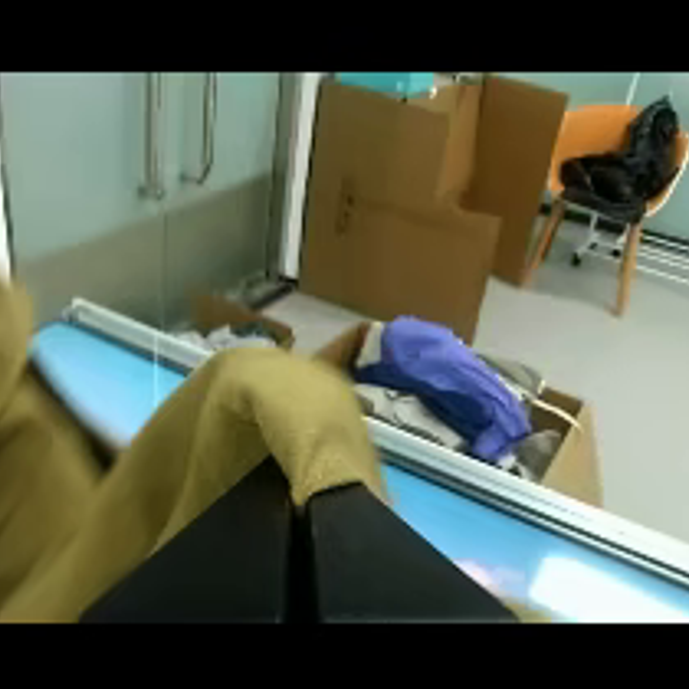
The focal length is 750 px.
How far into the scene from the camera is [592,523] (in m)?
0.973

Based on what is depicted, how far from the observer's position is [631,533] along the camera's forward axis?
0.963m

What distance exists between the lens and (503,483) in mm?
1024

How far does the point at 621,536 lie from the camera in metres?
0.958

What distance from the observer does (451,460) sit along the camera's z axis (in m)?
1.051

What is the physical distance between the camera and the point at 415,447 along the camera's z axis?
107.2 cm

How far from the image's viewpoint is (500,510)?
1.028 meters

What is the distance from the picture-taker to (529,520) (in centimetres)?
101.1
